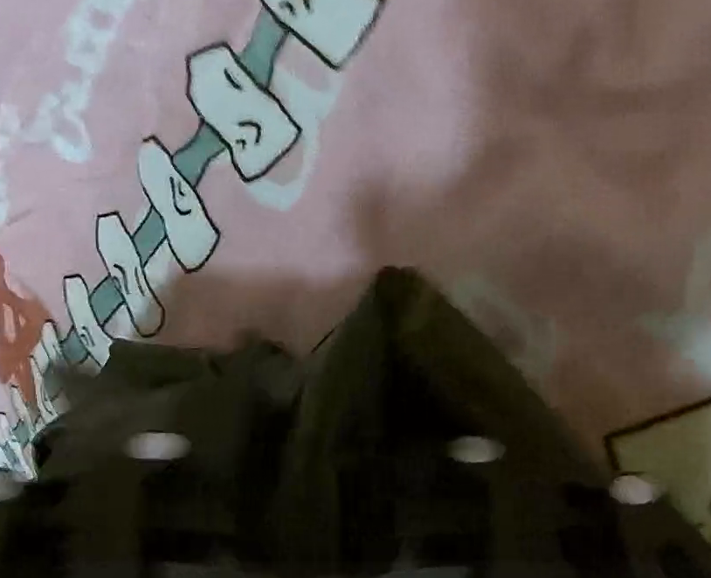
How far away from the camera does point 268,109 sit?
0.18 metres

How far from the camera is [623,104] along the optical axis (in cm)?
11.7

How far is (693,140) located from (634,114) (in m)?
0.02

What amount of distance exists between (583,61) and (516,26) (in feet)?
0.07

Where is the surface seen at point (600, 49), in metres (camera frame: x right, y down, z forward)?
(0.064, -0.057, 0.115)

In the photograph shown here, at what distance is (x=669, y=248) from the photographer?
0.12 metres

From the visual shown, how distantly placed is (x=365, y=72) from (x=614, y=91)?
73mm

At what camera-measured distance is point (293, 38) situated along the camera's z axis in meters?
0.16

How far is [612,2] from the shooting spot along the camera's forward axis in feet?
0.35

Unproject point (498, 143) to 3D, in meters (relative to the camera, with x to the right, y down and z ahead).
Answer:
(0.040, -0.039, 0.139)

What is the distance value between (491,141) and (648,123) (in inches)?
1.74

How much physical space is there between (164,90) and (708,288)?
0.21 metres

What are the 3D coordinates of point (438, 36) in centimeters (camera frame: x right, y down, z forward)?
(2.4, -6.8, 13.4)

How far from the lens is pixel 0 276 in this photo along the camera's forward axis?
338mm

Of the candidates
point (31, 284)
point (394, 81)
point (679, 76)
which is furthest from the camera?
point (31, 284)

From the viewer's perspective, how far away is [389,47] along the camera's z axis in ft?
0.47

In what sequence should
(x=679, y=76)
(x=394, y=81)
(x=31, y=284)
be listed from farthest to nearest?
1. (x=31, y=284)
2. (x=394, y=81)
3. (x=679, y=76)

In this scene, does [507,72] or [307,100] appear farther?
[307,100]

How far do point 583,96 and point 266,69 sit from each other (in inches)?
4.18

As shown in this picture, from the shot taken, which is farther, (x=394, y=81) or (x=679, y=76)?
(x=394, y=81)

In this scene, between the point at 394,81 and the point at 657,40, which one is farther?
the point at 394,81

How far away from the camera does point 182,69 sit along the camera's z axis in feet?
0.62

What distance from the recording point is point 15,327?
1.133 ft
